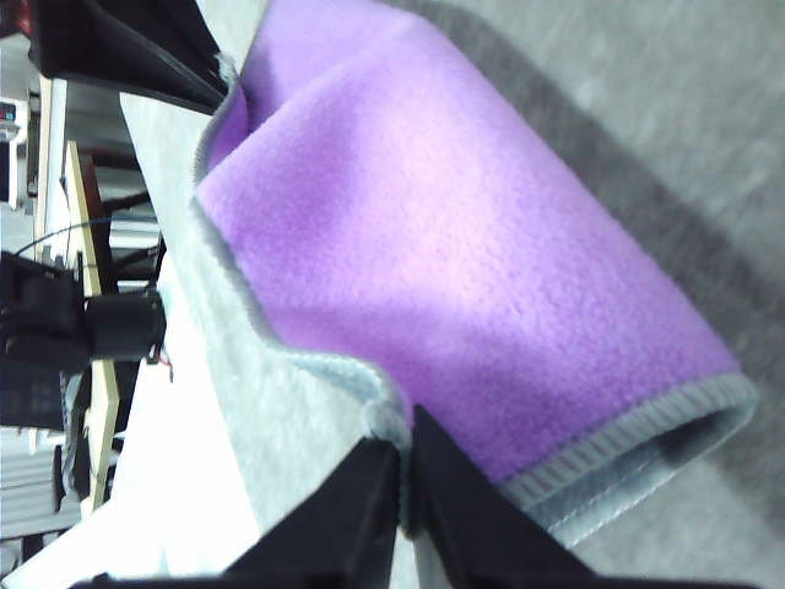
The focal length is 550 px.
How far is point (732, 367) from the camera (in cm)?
11.3
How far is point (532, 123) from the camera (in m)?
0.16
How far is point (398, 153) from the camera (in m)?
0.17
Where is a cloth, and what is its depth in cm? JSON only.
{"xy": [401, 230], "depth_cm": 16.0}
